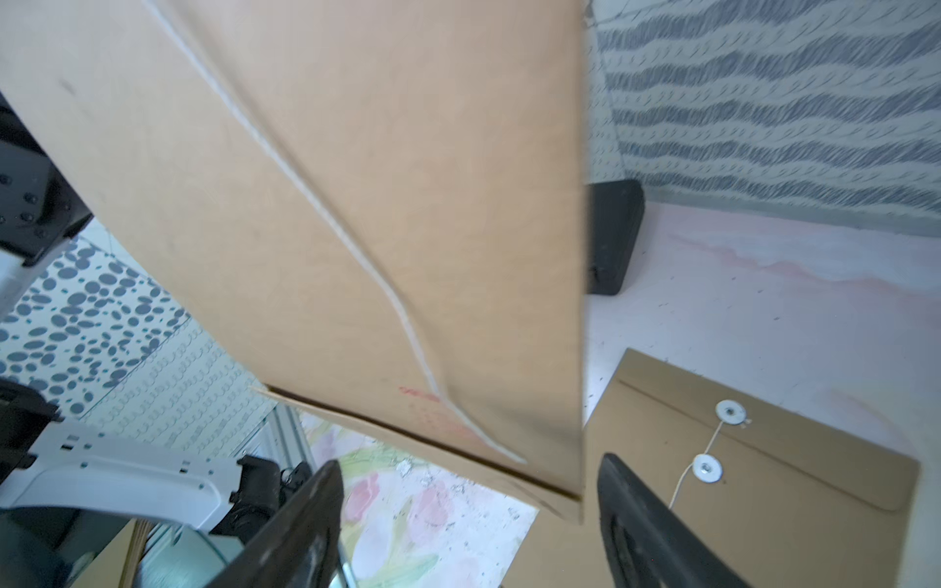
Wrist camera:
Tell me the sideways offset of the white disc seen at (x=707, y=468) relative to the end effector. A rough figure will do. Estimate: 0.24 meters right.
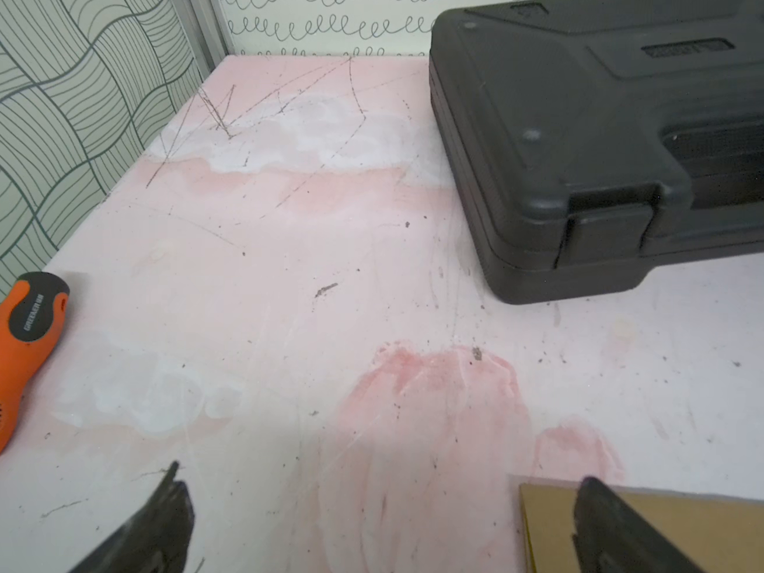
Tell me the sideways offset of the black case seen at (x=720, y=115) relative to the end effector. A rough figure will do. Estimate: 0.15 meters right.
